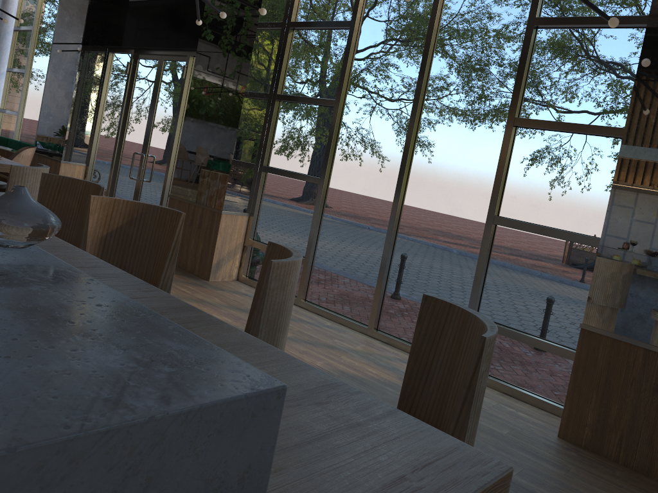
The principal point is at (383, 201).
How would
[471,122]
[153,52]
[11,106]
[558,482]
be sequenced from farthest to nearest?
[11,106]
[153,52]
[471,122]
[558,482]

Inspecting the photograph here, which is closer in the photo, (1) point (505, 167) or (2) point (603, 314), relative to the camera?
(2) point (603, 314)

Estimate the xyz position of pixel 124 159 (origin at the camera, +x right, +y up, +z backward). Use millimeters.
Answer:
(-3785, 605, -8333)

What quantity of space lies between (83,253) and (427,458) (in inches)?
54.4

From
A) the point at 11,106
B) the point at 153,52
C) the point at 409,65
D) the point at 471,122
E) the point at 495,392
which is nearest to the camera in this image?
the point at 495,392

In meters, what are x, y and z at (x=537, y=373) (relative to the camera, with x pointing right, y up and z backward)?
(1.18, -1.33, -4.37)

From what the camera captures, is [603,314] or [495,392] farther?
[495,392]

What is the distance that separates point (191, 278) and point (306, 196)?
155 cm

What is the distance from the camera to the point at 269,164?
21.1 ft

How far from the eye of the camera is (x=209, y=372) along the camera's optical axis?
677mm

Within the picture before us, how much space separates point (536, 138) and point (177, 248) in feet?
9.64

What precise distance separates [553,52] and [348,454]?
422cm

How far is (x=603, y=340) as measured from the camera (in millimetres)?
3685

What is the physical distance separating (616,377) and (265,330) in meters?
2.59

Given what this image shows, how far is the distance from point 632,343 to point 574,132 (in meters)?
1.61

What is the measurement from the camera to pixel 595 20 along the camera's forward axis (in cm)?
428

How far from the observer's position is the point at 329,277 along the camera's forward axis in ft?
18.8

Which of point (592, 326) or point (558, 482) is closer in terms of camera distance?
point (558, 482)

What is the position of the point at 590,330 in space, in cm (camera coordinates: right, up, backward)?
(135, -85, -373)

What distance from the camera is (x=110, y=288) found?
94 cm

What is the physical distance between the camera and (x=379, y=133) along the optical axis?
5.51 m

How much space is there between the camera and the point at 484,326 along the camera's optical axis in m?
1.63

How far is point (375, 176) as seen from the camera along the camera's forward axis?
5.49 metres
